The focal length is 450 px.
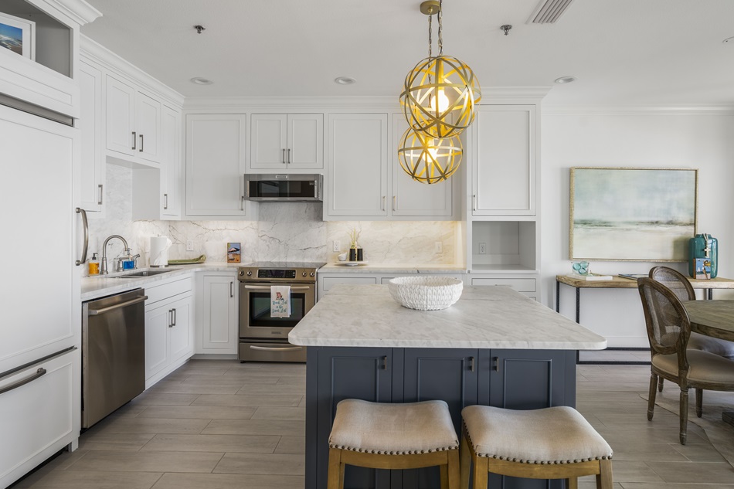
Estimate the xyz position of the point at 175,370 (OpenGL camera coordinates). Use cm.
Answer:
(-173, -114, -424)

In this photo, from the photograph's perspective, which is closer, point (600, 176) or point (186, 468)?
point (186, 468)

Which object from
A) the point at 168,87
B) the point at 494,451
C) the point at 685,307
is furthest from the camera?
the point at 168,87

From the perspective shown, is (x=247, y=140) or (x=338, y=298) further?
(x=247, y=140)

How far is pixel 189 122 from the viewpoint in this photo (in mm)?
4609

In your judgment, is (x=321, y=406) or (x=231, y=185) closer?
(x=321, y=406)

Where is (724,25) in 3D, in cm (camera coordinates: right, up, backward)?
(223, 137, -264)

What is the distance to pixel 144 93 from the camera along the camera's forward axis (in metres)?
3.87

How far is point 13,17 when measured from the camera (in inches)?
89.1

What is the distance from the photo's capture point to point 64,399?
8.58 feet

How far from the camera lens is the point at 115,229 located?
4.10m

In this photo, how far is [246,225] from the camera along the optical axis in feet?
16.2

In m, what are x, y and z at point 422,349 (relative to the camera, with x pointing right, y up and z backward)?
(0.24, -0.46, -1.98)

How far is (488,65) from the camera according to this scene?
3.44m

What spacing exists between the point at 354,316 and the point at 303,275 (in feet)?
7.28

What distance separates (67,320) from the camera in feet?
8.49

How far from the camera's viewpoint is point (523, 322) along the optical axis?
2008 millimetres

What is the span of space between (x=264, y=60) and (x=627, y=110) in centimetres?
379

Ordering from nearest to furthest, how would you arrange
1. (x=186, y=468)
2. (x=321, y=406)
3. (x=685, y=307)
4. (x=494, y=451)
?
(x=494, y=451) → (x=321, y=406) → (x=186, y=468) → (x=685, y=307)

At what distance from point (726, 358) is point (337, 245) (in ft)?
11.3

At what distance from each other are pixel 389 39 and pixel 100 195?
7.61 ft

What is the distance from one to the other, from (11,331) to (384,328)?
5.84ft

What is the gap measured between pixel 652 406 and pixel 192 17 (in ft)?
12.8
